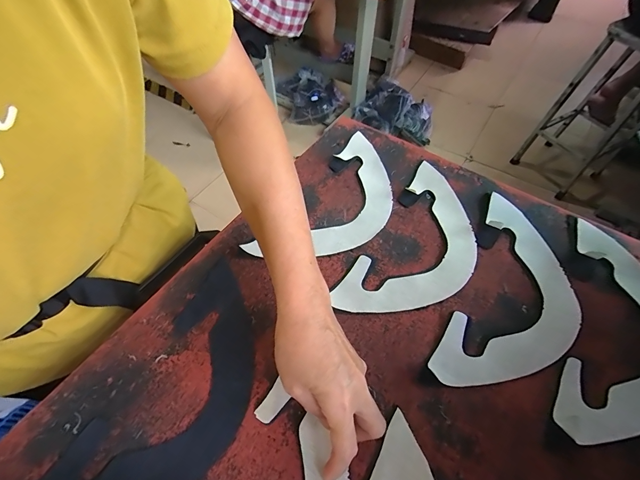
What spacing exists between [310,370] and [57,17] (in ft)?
0.847

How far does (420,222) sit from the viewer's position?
400mm

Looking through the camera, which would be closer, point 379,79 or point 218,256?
point 218,256

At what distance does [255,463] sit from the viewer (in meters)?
0.266

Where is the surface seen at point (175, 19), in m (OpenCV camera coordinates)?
(-0.094, -0.143, 0.203)

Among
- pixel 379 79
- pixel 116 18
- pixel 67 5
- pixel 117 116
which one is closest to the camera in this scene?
pixel 67 5

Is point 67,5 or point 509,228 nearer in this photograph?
point 67,5

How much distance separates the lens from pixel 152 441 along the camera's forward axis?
0.274m

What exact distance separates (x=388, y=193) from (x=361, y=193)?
1.43 inches

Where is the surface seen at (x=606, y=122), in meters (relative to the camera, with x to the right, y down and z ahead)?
(1.259, -0.518, 1.370)

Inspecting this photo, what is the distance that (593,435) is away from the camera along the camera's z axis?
10.75 inches

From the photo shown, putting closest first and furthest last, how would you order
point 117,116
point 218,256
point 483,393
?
point 117,116 → point 483,393 → point 218,256

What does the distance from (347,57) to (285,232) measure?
168.5 cm

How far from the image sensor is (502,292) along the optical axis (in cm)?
34.8

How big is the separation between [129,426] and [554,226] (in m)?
0.516

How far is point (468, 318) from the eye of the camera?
1.074 ft

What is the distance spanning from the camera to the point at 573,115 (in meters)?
1.458

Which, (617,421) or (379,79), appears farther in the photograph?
(379,79)

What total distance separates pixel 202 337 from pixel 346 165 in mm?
292

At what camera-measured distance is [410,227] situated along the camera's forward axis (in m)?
0.396

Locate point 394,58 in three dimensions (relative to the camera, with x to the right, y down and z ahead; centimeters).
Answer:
(44.3, -107.5, 185.0)

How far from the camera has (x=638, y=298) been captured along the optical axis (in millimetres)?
338

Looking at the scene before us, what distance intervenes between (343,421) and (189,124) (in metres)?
1.707
